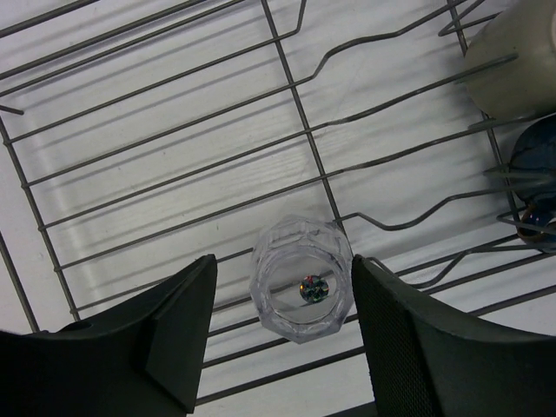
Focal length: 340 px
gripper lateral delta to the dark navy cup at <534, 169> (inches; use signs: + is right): +5.7
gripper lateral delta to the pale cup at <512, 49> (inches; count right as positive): +4.7
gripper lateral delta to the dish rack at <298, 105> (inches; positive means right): +0.4
